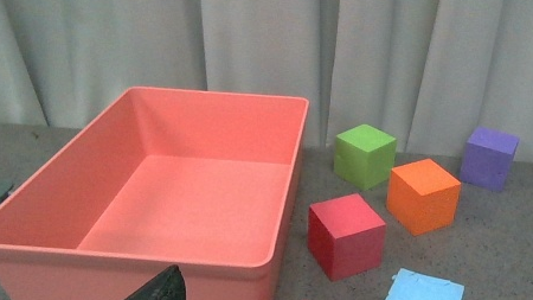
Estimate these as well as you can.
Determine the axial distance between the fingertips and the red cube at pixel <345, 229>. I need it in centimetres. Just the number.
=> 31.4
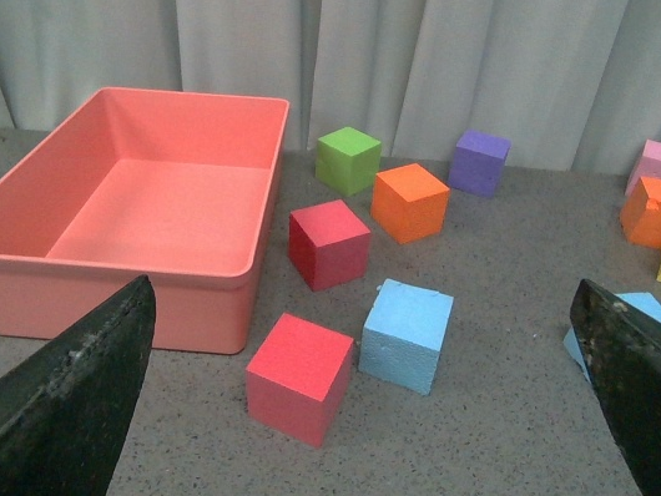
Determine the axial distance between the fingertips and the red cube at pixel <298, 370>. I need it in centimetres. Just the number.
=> 16.2
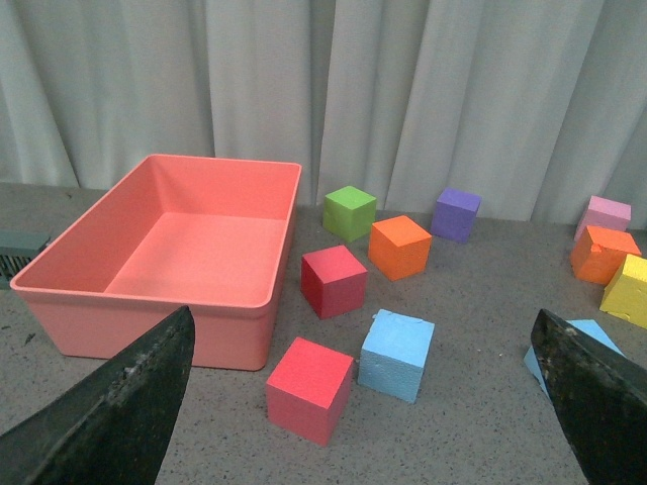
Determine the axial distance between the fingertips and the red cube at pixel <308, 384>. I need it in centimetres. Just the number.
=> 16.1
